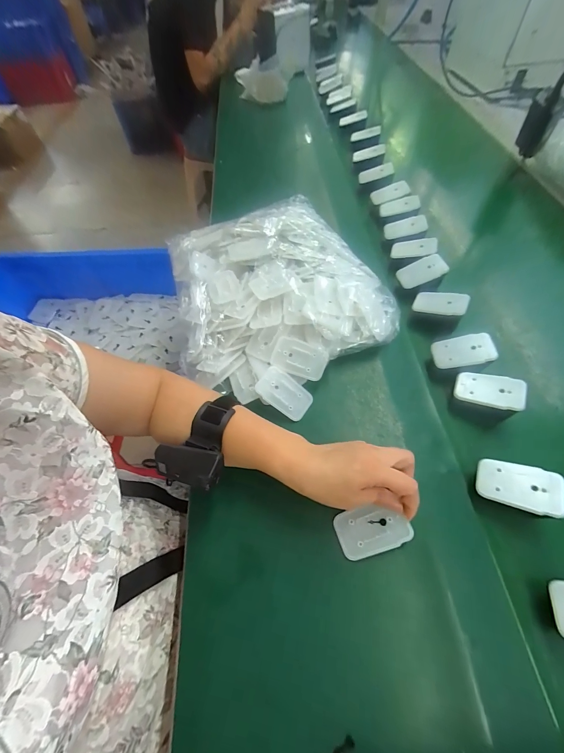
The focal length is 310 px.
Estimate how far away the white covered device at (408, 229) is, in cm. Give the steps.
Opposite edges: (383, 235), (427, 221)
Real size ≈ 8.1 cm
Apparent size = √((427 − 383)² + (235 − 221)²) = 46 px
Depth = focal length × real size ÷ apparent size = 310 × 8.1 ÷ 46 = 54.6 cm
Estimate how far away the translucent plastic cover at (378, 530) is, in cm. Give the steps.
Opposite edges: (339, 543), (409, 521)
Real size ≈ 7.2 cm
Apparent size = √((409 − 339)² + (543 − 521)²) = 73 px
Depth = focal length × real size ÷ apparent size = 310 × 7.2 ÷ 73 = 30.6 cm
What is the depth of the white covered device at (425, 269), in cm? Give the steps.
Opposite edges: (398, 283), (445, 262)
Real size ≈ 8.1 cm
Apparent size = √((445 − 398)² + (283 − 262)²) = 51 px
Depth = focal length × real size ÷ apparent size = 310 × 8.1 ÷ 51 = 49.2 cm
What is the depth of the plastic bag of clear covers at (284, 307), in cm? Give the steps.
Opposite edges: (170, 241), (312, 403)
Real size ≈ 32.2 cm
Apparent size = √((312 − 170)² + (403 − 241)²) = 215 px
Depth = focal length × real size ÷ apparent size = 310 × 32.2 ÷ 215 = 46.4 cm
